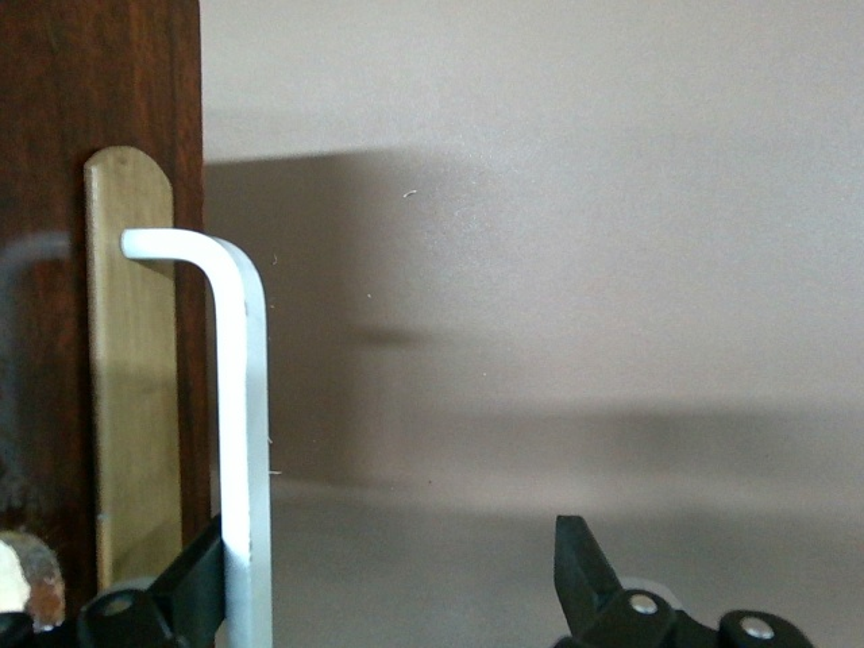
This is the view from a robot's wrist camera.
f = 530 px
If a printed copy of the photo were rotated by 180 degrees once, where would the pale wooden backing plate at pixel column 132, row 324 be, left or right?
Right.
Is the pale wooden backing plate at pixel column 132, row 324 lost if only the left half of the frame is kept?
No.
